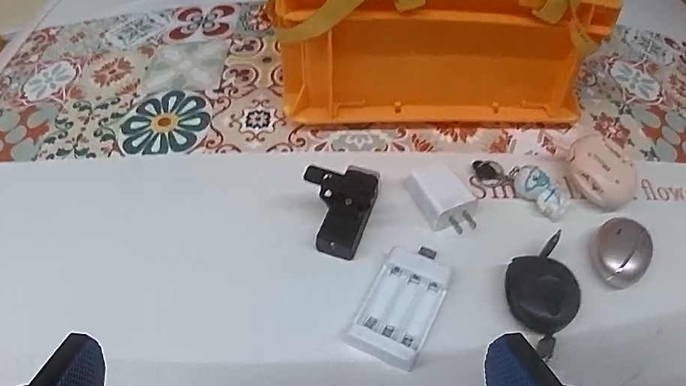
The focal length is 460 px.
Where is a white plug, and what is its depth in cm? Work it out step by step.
Location: (440, 195)
Edges: (422, 167), (459, 222)
Size in pixels = √((459 − 422)² + (222 − 167)²) = 66 px
Real size ≈ 5.1 cm
Depth = focal length × real size / size in pixels = 460 × 5.1 / 66 = 35.5 cm
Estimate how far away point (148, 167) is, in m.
0.40
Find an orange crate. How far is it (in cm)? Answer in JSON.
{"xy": [473, 56], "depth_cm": 35.6}
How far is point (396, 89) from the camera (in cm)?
38.7
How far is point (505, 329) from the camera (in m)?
0.28
